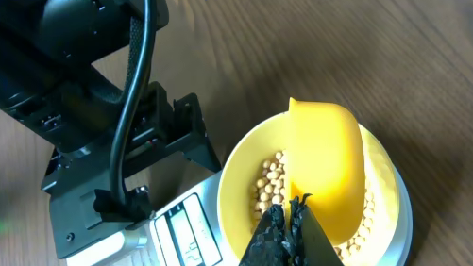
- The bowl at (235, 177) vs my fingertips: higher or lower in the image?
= higher
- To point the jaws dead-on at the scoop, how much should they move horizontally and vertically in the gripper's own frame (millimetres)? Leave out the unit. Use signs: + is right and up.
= 17, 14
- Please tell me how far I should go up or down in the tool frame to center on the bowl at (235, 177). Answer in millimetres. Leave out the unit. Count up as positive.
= -59
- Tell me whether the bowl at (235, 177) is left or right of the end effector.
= left
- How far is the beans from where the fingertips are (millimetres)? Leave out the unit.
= 148
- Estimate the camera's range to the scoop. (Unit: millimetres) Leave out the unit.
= 107
